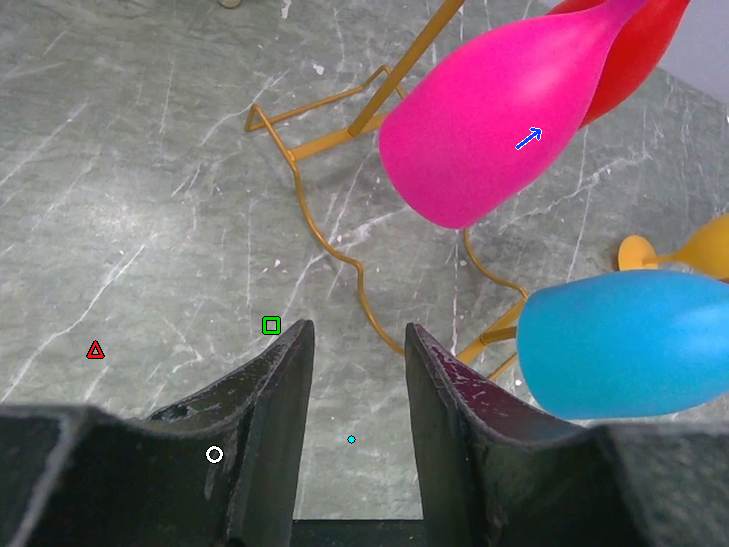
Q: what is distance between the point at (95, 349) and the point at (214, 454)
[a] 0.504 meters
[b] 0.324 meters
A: [b]
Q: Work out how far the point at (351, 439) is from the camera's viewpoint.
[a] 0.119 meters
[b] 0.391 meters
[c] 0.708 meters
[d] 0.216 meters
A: [b]
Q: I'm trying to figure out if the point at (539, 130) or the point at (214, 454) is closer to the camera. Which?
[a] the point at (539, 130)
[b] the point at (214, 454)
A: [b]
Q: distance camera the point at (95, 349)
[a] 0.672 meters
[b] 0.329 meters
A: [b]
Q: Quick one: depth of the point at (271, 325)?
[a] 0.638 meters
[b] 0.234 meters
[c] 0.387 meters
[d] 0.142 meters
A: [c]
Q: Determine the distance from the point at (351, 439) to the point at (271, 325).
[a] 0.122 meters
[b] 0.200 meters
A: [a]
